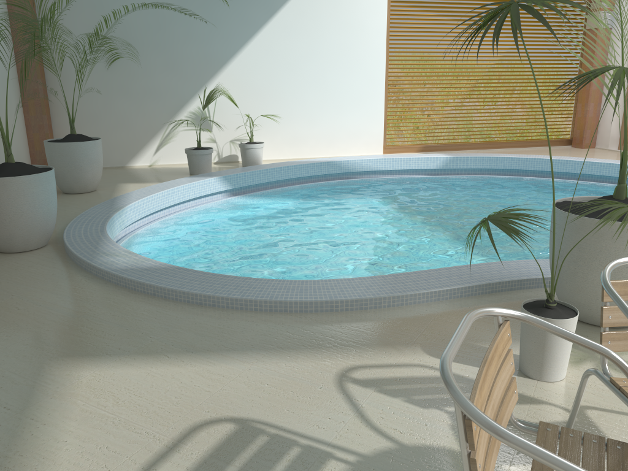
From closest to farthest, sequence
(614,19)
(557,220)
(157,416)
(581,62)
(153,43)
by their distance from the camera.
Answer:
(157,416)
(557,220)
(153,43)
(614,19)
(581,62)

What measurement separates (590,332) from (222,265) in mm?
3022

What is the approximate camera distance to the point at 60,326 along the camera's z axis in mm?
3122

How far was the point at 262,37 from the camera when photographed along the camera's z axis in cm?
871

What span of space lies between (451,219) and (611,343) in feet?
14.9

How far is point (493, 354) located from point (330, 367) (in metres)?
1.33

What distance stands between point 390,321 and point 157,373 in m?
1.32

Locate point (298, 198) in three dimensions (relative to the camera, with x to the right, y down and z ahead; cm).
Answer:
(-22, -52, 760)

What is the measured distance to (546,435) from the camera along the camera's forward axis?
5.17 ft

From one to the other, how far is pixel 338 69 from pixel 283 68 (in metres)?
0.95

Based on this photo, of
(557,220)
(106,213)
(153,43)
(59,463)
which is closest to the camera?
(59,463)

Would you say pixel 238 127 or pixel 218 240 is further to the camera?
pixel 238 127

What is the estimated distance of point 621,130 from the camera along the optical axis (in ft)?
33.5

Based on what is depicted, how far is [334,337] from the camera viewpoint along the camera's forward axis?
2.97 meters

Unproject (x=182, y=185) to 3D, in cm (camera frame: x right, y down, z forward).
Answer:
(-165, -63, 680)

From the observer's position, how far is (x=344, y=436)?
215 cm

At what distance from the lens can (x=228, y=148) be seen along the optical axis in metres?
9.03

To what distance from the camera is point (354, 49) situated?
30.0ft

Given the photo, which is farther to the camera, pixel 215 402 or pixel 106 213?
pixel 106 213

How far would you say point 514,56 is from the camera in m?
10.5

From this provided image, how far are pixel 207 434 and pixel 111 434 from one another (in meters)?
0.38

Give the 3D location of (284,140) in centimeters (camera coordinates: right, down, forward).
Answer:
(-50, -161, 925)

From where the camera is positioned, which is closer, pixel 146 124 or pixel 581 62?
pixel 146 124
